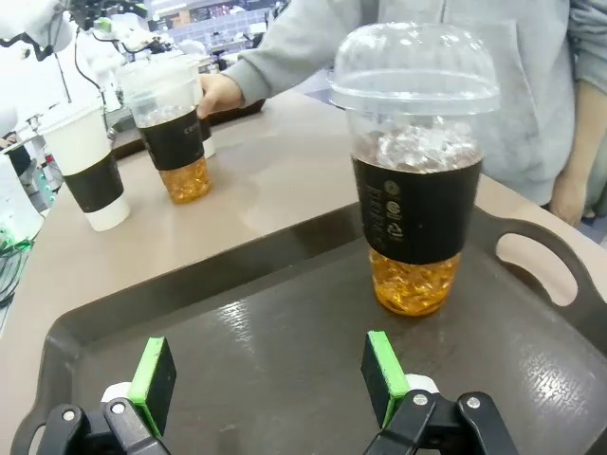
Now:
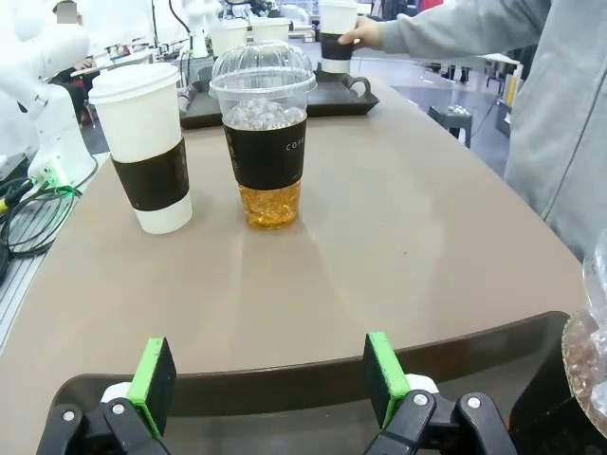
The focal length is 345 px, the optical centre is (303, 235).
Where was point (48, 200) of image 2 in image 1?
[9, 257]
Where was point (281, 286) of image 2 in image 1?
[203, 231]
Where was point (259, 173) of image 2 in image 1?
[170, 156]
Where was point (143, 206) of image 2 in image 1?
[91, 208]
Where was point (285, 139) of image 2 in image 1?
[183, 125]
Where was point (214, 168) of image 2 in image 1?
[142, 178]
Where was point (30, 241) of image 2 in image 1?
[2, 293]
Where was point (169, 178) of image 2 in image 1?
[107, 180]
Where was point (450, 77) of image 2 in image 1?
hidden
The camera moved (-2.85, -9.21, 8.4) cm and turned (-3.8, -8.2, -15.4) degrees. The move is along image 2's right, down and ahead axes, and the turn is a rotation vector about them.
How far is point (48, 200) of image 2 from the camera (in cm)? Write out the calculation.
In image 1: (9, 257)
Lens distortion: too large to triangulate
Depth ≈ 66.9 cm
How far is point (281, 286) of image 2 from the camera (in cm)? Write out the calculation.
In image 1: (203, 231)
Lens distortion: small
With the camera's turn undone = (203, 231) rotated by (3.8, 8.2, 15.4) degrees = (261, 189)
Shift in y = 189 − 286 = -97 px
Pixels from centre = 189 − 235 = -46 px
Depth = (focal length × move down − pixels from centre × move ahead) ÷ shift = (345 × (-9.21) − (-46) × 8.4) ÷ (-97) = (-3177.45 − (-386.4)) ÷ (-97) = -2791.05 ÷ (-97) = 28.8 cm
